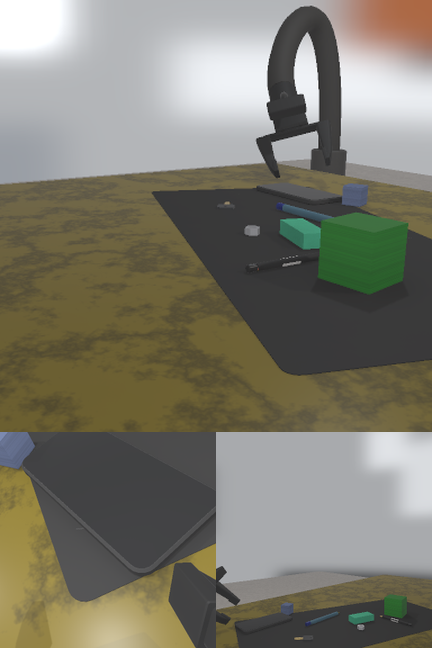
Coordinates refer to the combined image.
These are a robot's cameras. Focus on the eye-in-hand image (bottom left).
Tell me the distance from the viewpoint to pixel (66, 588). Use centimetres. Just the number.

13.5

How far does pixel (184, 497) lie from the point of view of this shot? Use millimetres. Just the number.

141

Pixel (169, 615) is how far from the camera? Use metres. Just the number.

0.118

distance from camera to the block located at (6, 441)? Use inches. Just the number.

7.1

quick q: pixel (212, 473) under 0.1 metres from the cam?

No

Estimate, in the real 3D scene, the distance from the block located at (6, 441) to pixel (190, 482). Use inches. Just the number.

5.7

